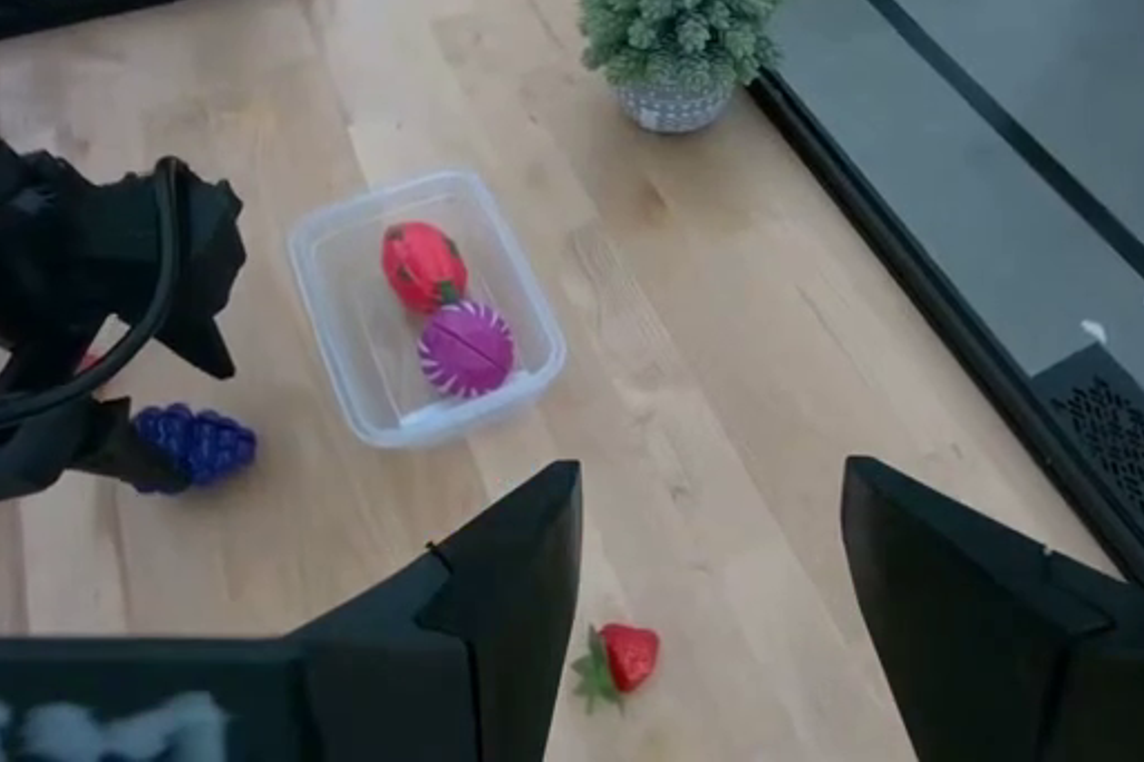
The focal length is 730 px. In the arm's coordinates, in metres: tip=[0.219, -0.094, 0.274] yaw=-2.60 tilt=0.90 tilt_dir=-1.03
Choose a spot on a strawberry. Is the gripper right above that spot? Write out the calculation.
Strawberry: pixel (616, 669)
Spot straight below the gripper: (656, 706)
Error right in the picture ≈ -0.020 m
Error up in the picture ≈ 0.014 m
Picture right, in the arm's axes = (cos(yaw), sin(yaw)) = (cos(-2.60), sin(-2.60)) = (-0.857, -0.516)
Picture up, in the arm's axes = (-sin(yaw), cos(yaw)) = (0.516, -0.857)
Move = error right · picture right + error up · picture up = -0.020 · (-0.857, -0.516) + 0.014 · (0.516, -0.857) = (0.024, -0.002) m
Target = tip + move = (0.219, -0.094) + (0.024, -0.002) = (0.243, -0.096) m
Length of the move = √(0.024² + (-0.002)²) = 0.024 m
Lined up (within 0.02 m)? 0.024 ≥ 0.02, so no
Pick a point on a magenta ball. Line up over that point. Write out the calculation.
Magenta ball: pixel (467, 339)
Spot straight below the gripper: (656, 706)
Error right in the picture ≈ -0.106 m
Error up in the picture ≈ 0.179 m
Picture right, in the arm's axes = (cos(yaw), sin(yaw)) = (cos(-2.60), sin(-2.60)) = (-0.857, -0.516)
Picture up, in the arm's axes = (-sin(yaw), cos(yaw)) = (0.516, -0.857)
Move = error right · picture right + error up · picture up = -0.106 · (-0.857, -0.516) + 0.179 · (0.516, -0.857) = (0.183, -0.099) m
Target = tip + move = (0.219, -0.094) + (0.183, -0.099) = (0.402, -0.193) m
Length of the move = √(0.183² + (-0.099)²) = 0.208 m
Lined up before moving (within 0.02 m)? 0.208 ≥ 0.02, so no
